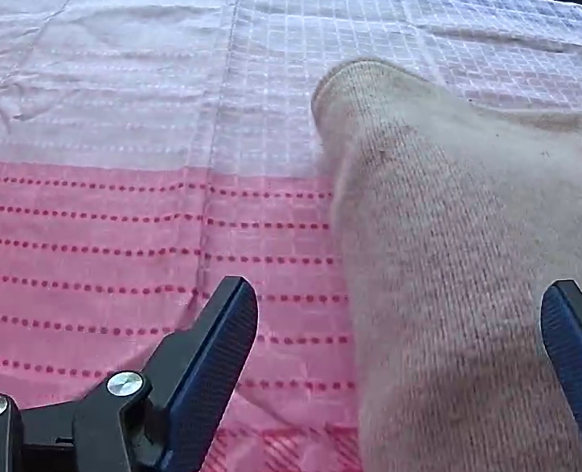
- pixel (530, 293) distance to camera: 5.4 in.
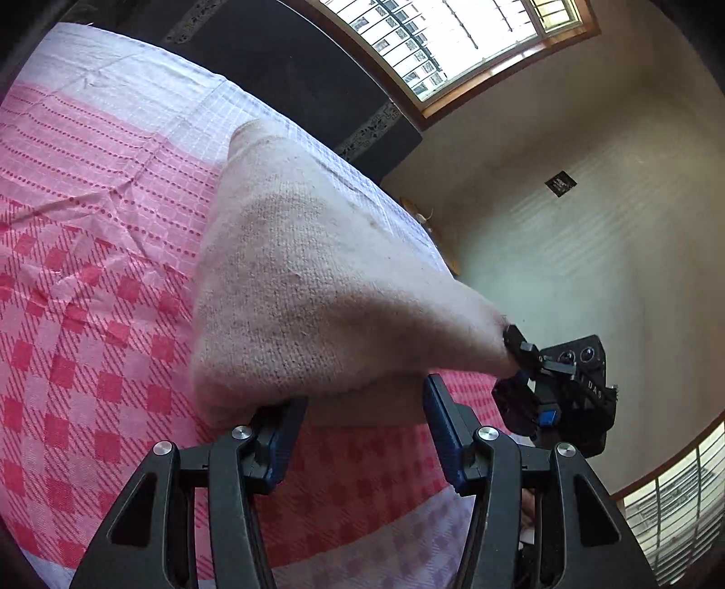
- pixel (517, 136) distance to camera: 59.7 in.
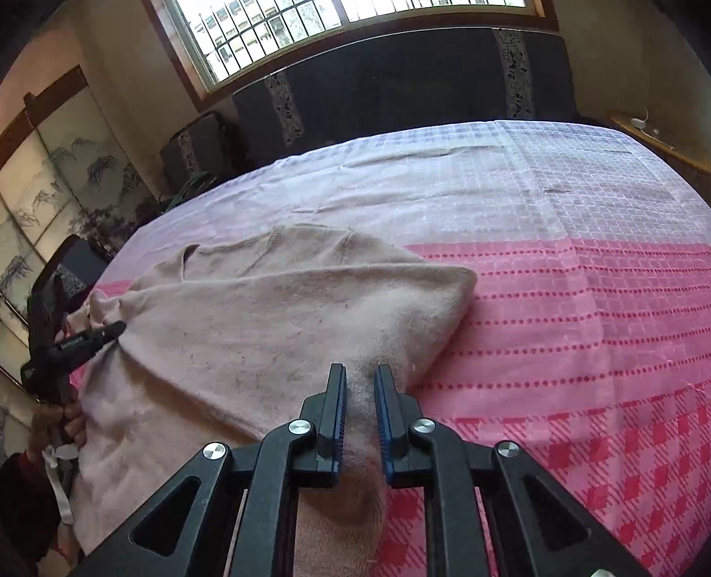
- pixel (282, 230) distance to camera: 11.7 in.
